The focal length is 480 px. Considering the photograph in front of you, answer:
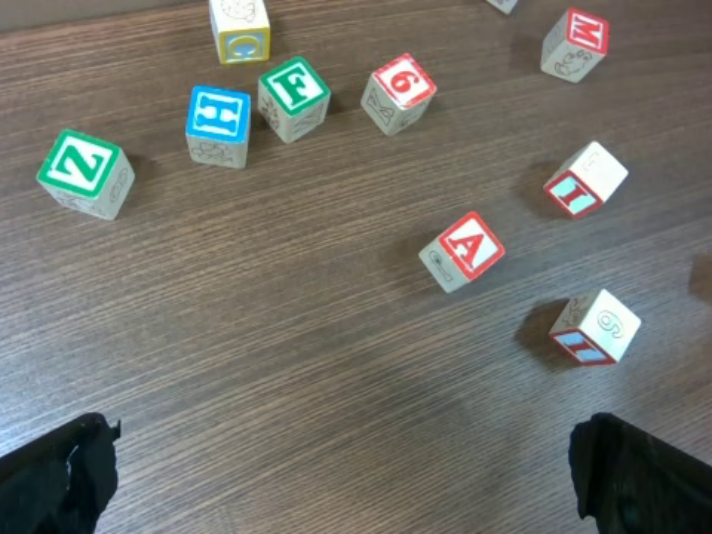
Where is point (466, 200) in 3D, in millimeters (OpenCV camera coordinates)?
(68, -41, 297)

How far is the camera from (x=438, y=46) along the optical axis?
1.064 ft

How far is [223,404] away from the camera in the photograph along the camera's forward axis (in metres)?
0.239

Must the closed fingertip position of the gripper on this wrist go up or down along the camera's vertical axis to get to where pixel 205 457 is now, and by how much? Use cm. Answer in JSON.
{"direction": "down", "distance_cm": 5.8}

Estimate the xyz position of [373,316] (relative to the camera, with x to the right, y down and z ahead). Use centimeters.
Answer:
(0.9, 2.7, 26.6)

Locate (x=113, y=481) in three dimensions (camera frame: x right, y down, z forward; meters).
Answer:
(-0.049, 0.044, 0.097)

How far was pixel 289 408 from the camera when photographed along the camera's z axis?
0.804ft

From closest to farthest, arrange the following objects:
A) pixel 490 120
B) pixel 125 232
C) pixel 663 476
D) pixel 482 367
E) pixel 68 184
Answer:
pixel 663 476 < pixel 68 184 < pixel 125 232 < pixel 482 367 < pixel 490 120

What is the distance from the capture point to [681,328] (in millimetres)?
305

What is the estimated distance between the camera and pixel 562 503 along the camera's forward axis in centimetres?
26.0

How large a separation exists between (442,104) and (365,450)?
0.216 metres

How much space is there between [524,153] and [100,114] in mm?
257

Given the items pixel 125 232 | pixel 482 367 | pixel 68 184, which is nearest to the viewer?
pixel 68 184

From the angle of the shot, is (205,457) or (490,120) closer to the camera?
(205,457)

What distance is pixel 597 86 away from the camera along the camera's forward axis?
0.344 m

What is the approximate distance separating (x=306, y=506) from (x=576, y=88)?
321mm

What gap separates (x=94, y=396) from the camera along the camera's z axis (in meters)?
0.228

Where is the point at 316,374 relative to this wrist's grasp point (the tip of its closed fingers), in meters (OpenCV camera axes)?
(-0.019, 0.022, 0.157)

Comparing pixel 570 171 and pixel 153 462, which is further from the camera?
pixel 570 171

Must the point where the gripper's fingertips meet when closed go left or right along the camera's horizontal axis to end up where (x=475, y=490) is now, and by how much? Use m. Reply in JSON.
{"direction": "right", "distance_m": 0.064}

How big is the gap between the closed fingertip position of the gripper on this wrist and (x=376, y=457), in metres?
0.165

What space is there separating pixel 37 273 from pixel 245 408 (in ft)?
0.404

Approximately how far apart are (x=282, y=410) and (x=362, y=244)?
0.100 meters

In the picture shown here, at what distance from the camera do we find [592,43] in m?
0.312

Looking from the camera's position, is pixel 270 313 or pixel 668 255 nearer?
pixel 270 313

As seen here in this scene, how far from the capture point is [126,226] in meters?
0.252

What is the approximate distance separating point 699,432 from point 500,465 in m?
0.133
